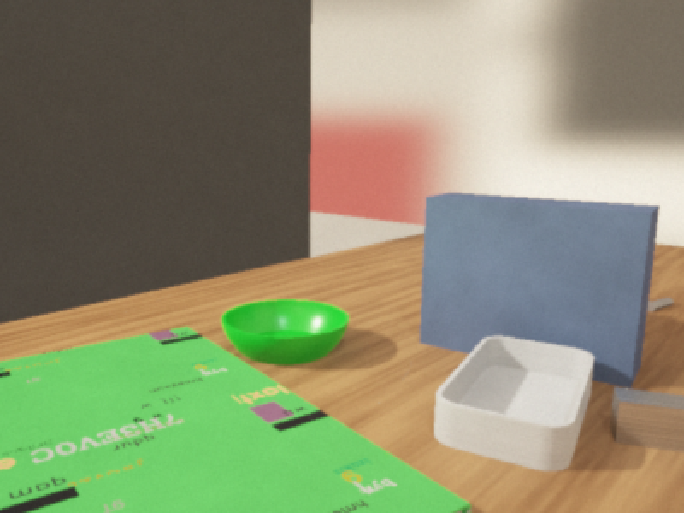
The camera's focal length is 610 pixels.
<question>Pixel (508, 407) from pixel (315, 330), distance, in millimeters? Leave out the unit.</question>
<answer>142</answer>
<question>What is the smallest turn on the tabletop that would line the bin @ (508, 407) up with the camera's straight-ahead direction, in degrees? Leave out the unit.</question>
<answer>27</answer>
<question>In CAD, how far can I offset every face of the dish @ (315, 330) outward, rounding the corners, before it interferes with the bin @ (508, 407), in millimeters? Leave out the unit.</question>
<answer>75</answer>
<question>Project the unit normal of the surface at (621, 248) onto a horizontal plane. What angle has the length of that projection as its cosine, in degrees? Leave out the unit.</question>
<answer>0</answer>
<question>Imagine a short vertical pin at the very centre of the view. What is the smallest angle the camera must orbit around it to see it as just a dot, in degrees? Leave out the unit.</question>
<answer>79</answer>
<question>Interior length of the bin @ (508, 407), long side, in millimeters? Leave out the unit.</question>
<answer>97</answer>
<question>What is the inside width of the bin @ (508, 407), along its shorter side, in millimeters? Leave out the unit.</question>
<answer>52</answer>
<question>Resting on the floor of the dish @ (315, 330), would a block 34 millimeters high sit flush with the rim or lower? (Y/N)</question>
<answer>N</answer>
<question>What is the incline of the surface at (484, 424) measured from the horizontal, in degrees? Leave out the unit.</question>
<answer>90</answer>
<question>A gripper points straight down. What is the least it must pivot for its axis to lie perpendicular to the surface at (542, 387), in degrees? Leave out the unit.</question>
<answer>0</answer>
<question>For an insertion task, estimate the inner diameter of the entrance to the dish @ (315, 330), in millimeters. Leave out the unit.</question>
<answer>73</answer>
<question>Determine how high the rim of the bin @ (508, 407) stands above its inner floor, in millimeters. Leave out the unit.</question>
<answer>17</answer>
